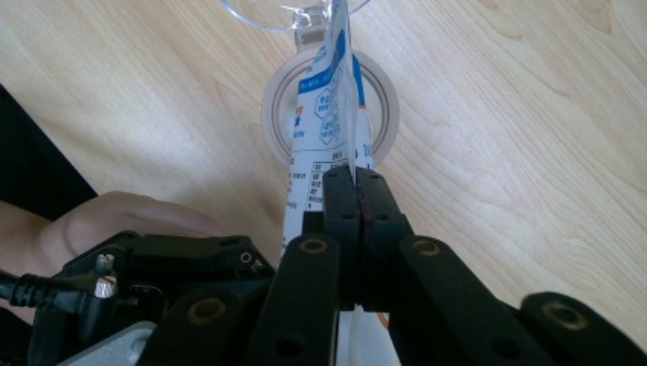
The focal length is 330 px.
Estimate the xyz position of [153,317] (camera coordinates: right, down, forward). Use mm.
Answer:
(-66, 52, 128)

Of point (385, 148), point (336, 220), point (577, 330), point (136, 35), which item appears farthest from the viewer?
point (136, 35)

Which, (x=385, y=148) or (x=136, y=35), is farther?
(x=136, y=35)

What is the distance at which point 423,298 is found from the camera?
0.203ft

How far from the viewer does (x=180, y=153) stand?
281 millimetres

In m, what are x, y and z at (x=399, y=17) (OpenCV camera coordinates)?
(0.064, -0.140, 0.279)

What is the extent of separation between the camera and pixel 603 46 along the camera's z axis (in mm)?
281

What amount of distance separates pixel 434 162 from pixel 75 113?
0.307 m

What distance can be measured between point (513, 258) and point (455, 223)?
6.0 cm

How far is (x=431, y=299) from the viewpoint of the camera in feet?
0.193

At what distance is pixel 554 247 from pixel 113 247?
1.072 ft

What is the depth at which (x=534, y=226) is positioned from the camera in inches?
11.29

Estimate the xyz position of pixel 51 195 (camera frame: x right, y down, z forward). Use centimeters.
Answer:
(-24.5, 1.2, 29.6)

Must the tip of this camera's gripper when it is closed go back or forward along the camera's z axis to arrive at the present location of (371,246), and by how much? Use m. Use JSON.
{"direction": "back", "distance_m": 0.030}

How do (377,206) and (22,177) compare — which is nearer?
(377,206)

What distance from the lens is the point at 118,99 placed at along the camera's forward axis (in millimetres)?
279

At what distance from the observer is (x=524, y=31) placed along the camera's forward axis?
0.280m

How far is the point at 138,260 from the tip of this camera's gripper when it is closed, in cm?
8.2

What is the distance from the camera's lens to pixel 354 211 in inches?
3.38

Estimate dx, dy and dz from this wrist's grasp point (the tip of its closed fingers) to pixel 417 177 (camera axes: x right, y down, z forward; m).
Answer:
(0.072, -0.011, 0.171)

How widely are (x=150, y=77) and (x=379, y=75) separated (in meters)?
0.201

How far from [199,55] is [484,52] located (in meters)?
0.242

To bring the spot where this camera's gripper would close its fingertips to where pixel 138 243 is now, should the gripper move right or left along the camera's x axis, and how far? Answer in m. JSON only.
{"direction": "left", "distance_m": 0.084}

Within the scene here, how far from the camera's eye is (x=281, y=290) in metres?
0.060

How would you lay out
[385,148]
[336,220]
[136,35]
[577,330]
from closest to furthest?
[577,330]
[336,220]
[385,148]
[136,35]

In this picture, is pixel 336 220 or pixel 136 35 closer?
pixel 336 220

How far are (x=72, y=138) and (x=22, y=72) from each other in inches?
2.67
